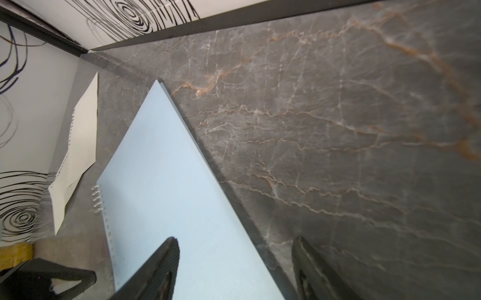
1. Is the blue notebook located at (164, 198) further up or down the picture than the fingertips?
In the picture, the blue notebook located at (164, 198) appears further up.
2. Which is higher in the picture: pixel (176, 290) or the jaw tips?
In the picture, the jaw tips appear higher than pixel (176, 290).
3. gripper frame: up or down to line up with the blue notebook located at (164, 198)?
Go down.
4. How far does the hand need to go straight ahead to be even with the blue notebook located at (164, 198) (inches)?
Estimated 2.8 inches.
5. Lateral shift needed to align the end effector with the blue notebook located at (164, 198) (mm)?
It's 74 millimetres left.
